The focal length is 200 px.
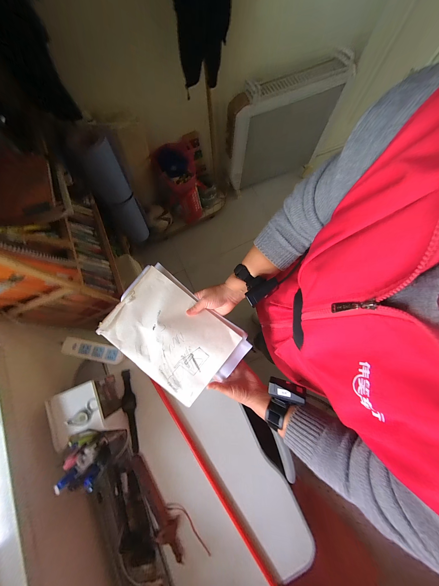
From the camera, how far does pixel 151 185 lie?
113.8 centimetres

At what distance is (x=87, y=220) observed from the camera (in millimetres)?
915

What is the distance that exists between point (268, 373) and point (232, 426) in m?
0.59

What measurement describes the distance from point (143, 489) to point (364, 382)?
694 mm

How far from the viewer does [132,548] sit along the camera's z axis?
537 mm

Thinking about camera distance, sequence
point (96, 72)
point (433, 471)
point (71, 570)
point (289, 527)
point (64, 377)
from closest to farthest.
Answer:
point (433, 471)
point (71, 570)
point (289, 527)
point (64, 377)
point (96, 72)

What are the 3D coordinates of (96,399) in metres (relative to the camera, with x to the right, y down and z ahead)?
(-0.332, 0.286, 0.529)

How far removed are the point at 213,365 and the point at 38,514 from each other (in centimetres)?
59.4

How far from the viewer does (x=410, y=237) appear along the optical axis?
0.539 feet

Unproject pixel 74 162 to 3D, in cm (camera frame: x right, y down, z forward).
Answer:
(-62.6, -56.4, 84.5)

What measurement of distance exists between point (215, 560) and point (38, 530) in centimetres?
45.3

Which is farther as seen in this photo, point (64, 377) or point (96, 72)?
point (96, 72)

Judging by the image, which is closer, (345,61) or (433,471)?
(433,471)

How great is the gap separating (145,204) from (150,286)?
1.01 metres

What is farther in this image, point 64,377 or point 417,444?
point 64,377

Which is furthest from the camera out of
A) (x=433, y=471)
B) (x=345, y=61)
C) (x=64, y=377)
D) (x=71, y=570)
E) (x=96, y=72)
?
(x=345, y=61)

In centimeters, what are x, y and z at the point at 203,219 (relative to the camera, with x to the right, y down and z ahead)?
(-12.5, -55.7, 149.4)

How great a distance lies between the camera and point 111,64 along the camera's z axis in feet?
2.82

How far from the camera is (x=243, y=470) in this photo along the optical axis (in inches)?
22.98

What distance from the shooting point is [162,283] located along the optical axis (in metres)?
0.45

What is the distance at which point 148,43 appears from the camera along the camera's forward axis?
2.356 ft

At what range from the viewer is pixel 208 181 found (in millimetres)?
1397

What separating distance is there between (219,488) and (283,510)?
0.19 m
